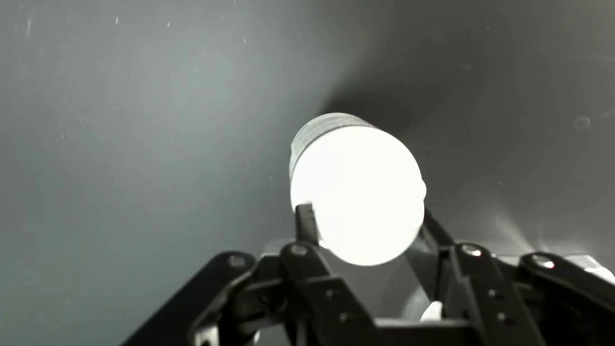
Please determine how far apart the surface at (342, 233) and the surface at (106, 285) are.
A. 0.17 m
B. 0.42 m
C. 0.27 m
C. 0.27 m
Is the distance from the camera to the surface at (457, 307) smaller than the distance from the camera to the surface at (434, 74)?
A. Yes
B. No
A. Yes
Tell me the distance from the viewpoint to the surface at (342, 233).
A. 0.17 m
B. 0.04 m
C. 0.02 m
D. 0.08 m
A. 0.17 m
Please report the distance between the lens and the surface at (106, 285).
A. 0.19 m
B. 0.35 m
B. 0.35 m
what is distance of the surface at (508, 179) to the camera
A. 0.31 m
B. 0.19 m
C. 0.11 m
A. 0.31 m
